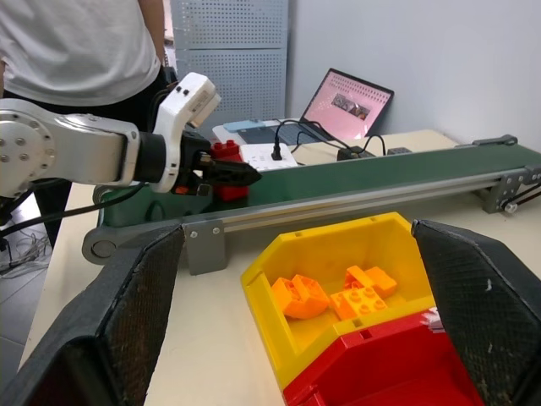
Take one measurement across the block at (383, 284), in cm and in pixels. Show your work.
True size ≈ 3.3 cm
Endpoints: (372, 268), (391, 294)
Apparent size = √((391 − 372)² + (294 − 268)²) = 32 px
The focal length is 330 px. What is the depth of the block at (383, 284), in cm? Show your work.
Depth = focal length × true size ÷ apparent size = 330 × 3.3 ÷ 32 = 34.0 cm
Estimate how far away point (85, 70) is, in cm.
80.4
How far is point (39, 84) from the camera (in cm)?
77.6
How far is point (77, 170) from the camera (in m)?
0.281
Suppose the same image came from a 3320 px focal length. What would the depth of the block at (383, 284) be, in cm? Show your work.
Depth = focal length × true size ÷ apparent size = 3320 × 3.3 ÷ 32 = 342.4 cm
